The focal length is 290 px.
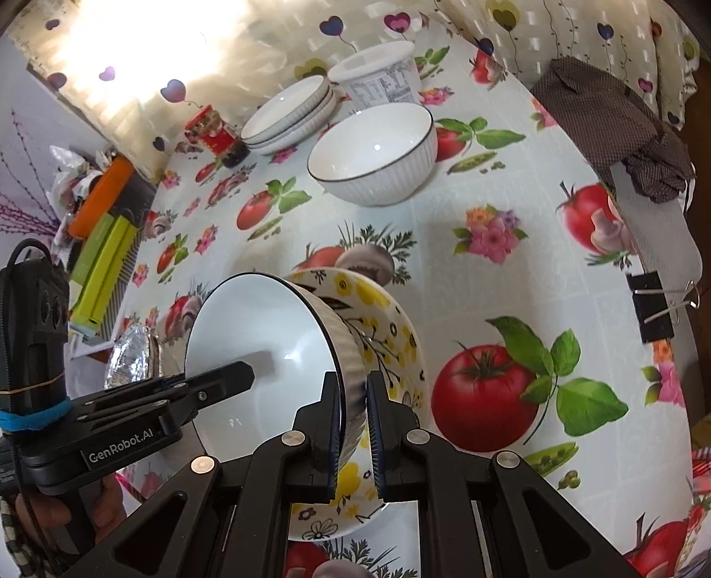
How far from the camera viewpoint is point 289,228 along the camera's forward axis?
32.0cm

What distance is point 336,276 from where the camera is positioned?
190 millimetres

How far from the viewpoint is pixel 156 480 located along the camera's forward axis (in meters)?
0.245

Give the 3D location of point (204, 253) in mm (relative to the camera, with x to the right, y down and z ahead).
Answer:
(-226, -56, 396)

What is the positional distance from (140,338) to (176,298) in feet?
0.327

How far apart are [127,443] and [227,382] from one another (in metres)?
0.077

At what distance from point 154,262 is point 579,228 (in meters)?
0.679

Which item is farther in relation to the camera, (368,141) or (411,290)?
(368,141)

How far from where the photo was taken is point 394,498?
0.063 metres

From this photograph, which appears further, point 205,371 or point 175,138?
point 175,138

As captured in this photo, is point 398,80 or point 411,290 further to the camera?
point 398,80

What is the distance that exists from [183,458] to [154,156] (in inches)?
27.30

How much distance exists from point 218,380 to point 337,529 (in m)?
0.106

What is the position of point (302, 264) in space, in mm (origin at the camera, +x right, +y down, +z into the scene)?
(-52, -24, 283)

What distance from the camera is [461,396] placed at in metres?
0.165

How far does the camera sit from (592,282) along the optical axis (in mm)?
153

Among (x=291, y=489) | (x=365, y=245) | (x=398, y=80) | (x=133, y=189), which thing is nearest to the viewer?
(x=291, y=489)

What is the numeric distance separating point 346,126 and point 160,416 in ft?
0.946

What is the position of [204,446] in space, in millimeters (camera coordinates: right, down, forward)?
(-91, 94, 141)

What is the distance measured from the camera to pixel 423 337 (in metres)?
0.195

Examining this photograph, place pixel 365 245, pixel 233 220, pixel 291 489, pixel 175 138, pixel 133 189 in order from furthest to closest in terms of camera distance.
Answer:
pixel 133 189, pixel 175 138, pixel 233 220, pixel 365 245, pixel 291 489

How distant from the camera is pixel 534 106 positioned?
21.9cm

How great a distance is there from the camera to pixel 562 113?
0.383 metres
